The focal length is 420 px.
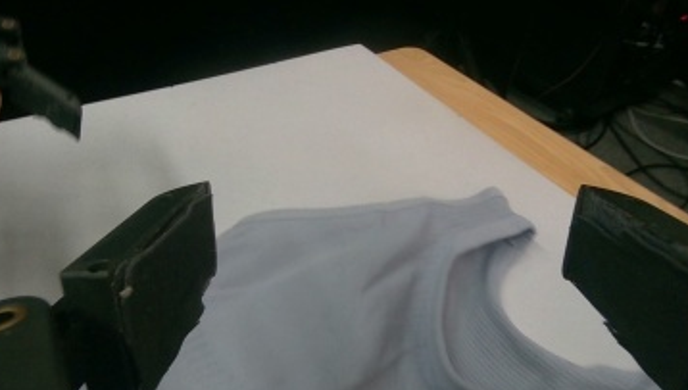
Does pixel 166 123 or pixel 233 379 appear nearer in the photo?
pixel 233 379

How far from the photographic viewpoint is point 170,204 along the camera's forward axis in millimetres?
82

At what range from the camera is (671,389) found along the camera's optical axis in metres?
0.067

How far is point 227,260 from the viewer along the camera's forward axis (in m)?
0.247

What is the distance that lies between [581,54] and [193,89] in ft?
4.368

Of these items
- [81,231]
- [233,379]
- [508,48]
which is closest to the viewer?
[233,379]

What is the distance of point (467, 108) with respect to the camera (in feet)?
1.578

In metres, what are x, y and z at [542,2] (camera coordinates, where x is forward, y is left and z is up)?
(1.325, -0.645, 0.624)

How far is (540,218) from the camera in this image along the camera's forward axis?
0.332m

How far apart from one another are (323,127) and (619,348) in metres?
0.293

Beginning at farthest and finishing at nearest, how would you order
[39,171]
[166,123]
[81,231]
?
1. [166,123]
2. [39,171]
3. [81,231]

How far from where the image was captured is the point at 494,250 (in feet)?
0.947

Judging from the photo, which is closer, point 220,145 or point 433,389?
point 433,389

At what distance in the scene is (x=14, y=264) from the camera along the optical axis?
28.3 cm

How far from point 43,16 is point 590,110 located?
5.210 feet

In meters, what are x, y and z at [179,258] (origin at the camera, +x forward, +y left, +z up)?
(0.078, 0.030, -0.012)

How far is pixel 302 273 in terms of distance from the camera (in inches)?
9.47

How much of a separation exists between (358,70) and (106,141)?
0.282m

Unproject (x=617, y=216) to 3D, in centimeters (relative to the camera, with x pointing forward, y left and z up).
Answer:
(7.8, -5.1, -0.4)

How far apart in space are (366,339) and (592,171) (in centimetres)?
31.5

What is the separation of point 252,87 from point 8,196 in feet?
0.801

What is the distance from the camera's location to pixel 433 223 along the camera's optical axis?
273mm

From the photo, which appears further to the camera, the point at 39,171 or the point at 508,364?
the point at 39,171
